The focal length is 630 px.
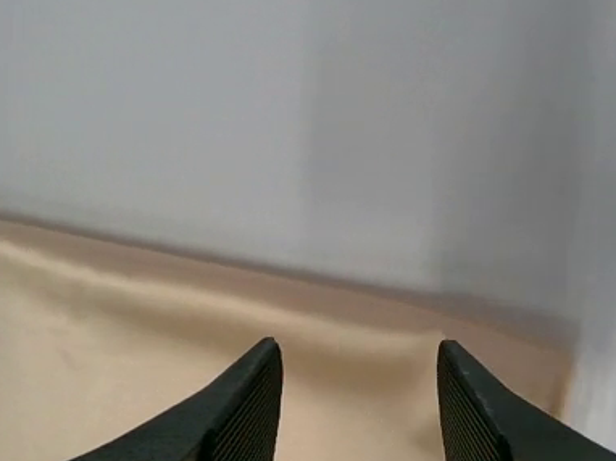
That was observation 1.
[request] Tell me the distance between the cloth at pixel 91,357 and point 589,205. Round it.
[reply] 0.24m
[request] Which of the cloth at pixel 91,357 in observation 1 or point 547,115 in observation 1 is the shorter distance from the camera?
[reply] point 547,115 in observation 1
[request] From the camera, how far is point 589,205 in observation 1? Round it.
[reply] 0.19m
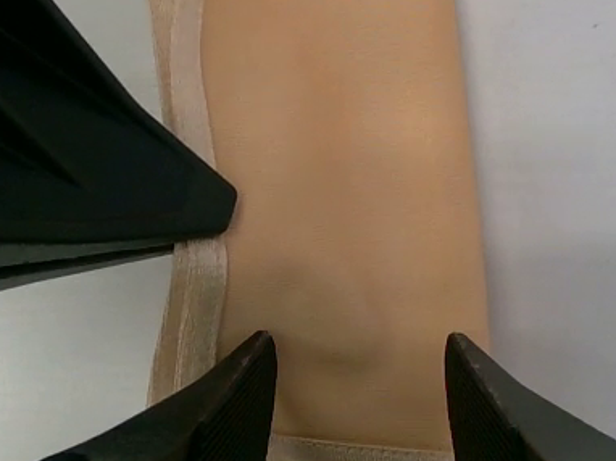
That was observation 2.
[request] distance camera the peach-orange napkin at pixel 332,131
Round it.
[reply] 0.18m
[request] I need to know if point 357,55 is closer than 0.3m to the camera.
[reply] yes
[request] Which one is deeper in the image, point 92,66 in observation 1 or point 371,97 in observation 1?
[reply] point 92,66 in observation 1
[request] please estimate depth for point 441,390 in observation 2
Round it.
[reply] 0.16m
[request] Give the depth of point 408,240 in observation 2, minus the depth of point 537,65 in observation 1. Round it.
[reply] -0.03m
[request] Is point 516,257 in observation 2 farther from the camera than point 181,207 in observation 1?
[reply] no
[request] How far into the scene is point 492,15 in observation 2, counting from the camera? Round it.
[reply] 0.20m
